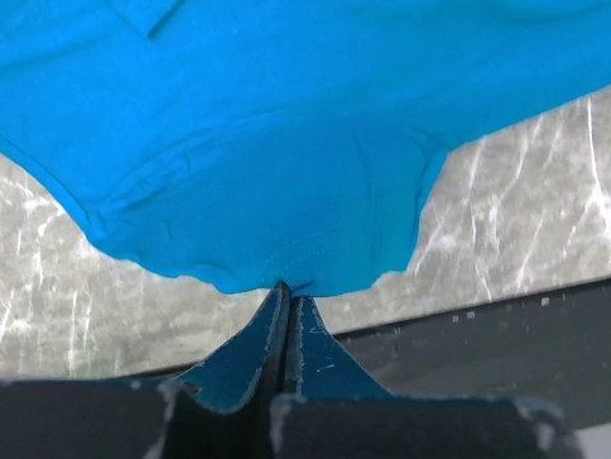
A straight line from the surface at (407, 319) to the shirt at pixel (290, 100) would be 16.2 cm long.
The shirt at pixel (290, 100) appears at a camera distance of 28.2 cm.
The camera sees the surface at (407, 319) at a depth of 33.2 cm.
Of the surface at (142, 37) and the surface at (510, 214), the one farther from the camera is the surface at (510, 214).
